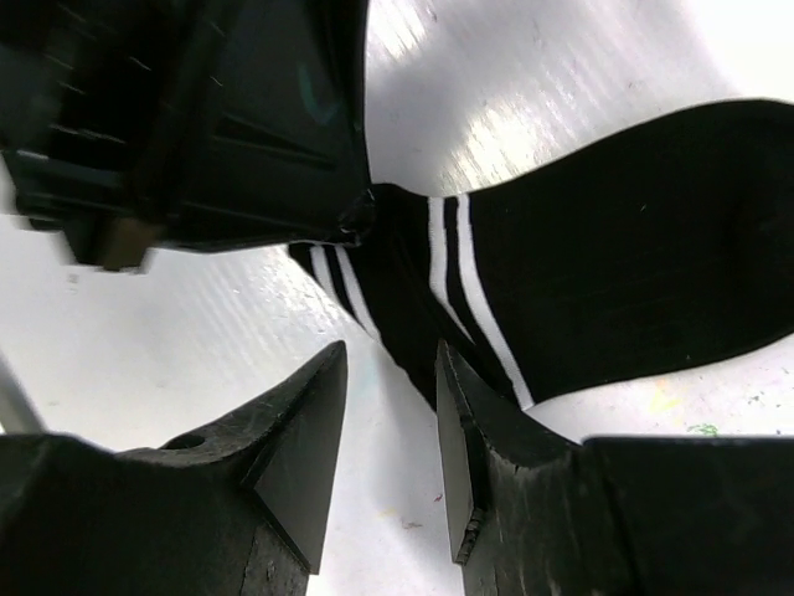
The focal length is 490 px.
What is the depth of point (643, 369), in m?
0.16
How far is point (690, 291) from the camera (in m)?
0.16
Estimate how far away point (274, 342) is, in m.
0.18
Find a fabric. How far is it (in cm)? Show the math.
Position in the image: (633, 260)
Edges: (539, 170), (593, 385)
Span in the image = √((593 - 539)² + (385 - 170)²) = 222 px
Actual span ≈ 7.5 cm
Depth = focal length × actual span / span in the image = 490 × 7.5 / 222 = 16.6 cm
